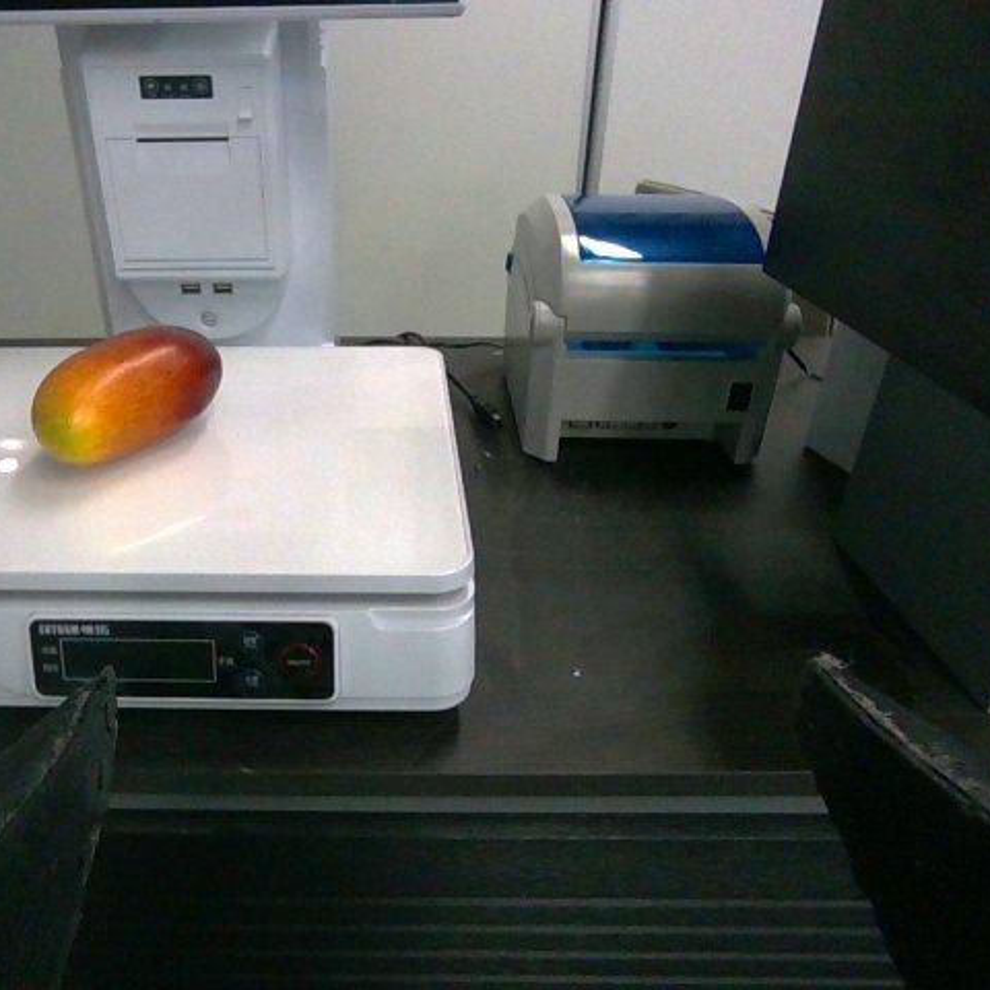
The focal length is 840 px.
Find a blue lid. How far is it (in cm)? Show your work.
Location: (677, 242)
Edge pixels: (576, 228), (753, 228)
Apparent size = 753 - 576 = 177 px
Actual size ~ 12.1 cm
Depth = focal length * actual size / apparent size = 840 * 12.1 / 177 = 57.4 cm
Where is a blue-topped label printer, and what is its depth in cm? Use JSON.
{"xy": [650, 328], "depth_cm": 57.5}
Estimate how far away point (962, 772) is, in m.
0.080
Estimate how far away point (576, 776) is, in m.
0.376
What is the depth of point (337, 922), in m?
0.403
